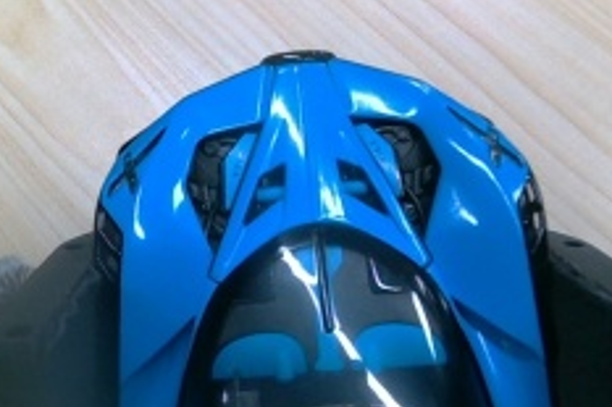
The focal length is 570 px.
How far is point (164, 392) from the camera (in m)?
0.070
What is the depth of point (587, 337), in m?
0.074
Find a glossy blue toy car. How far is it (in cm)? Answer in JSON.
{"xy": [321, 219], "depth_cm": 7.1}
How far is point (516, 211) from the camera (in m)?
0.073
